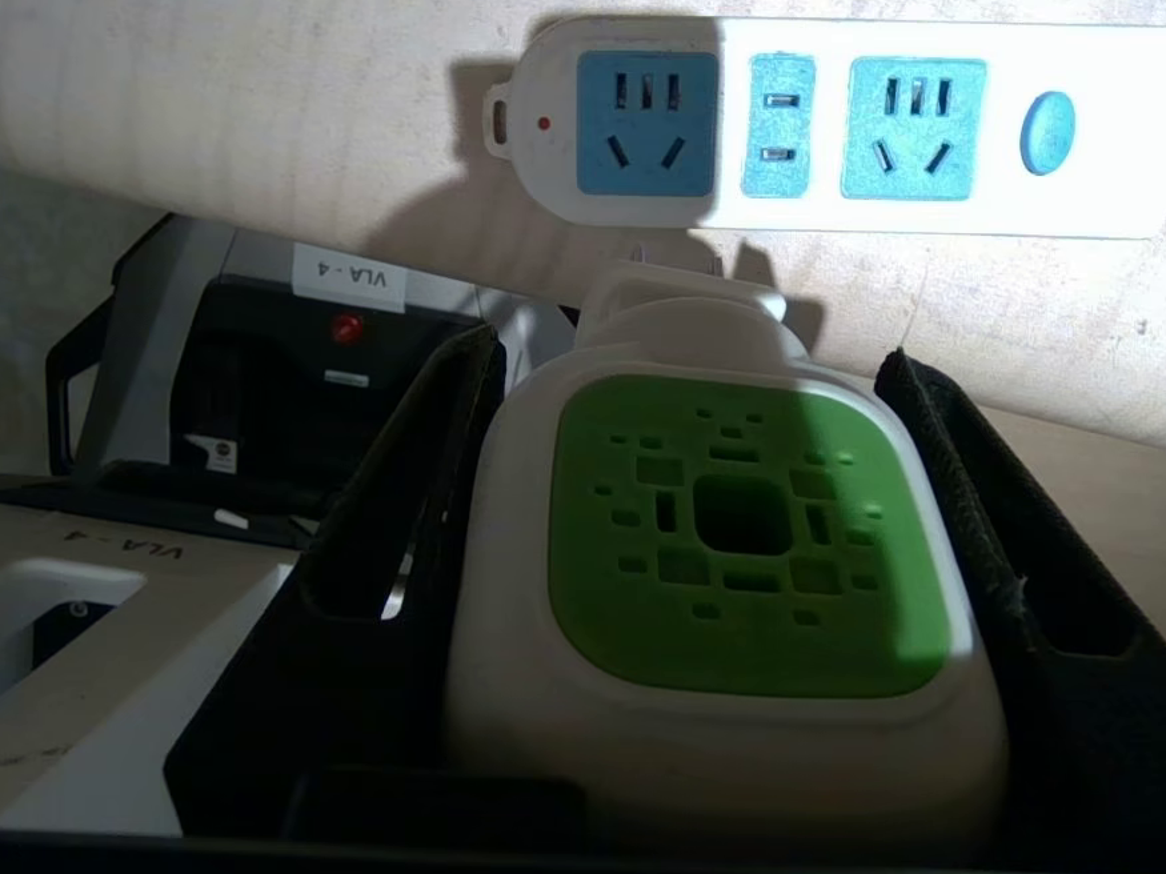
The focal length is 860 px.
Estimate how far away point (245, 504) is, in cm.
49.7
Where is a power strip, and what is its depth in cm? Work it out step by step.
Location: (846, 123)
Edges: (975, 235), (980, 24)
Span in the image = √((980 − 975)² + (235 − 24)²) = 211 px
Physical span ≈ 4.9 cm
Distance from the camera = focal length × physical span / span in the image = 860 × 4.9 / 211 = 20.0 cm
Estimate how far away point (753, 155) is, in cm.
20.7
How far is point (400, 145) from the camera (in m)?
0.236
